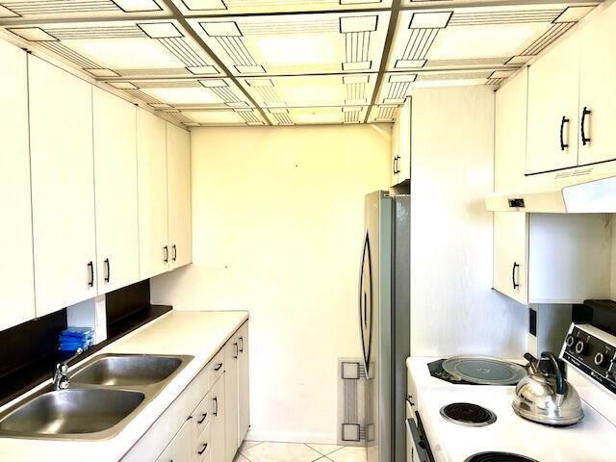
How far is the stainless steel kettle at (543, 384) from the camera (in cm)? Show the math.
Endpoints: (547, 352), (547, 425)
Actual span ~ 27.3 cm
Span in the image = 425 - 352 = 73 px
Focal length ~ 430 px
Depth = focal length * actual span / span in the image = 430 * 27.3 / 73 = 160.8 cm
